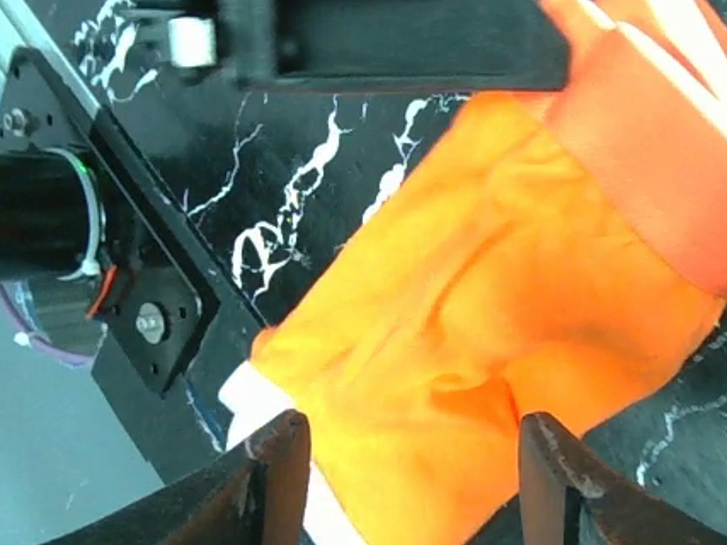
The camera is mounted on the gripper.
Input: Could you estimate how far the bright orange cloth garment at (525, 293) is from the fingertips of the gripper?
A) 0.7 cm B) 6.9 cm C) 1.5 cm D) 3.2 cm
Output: B
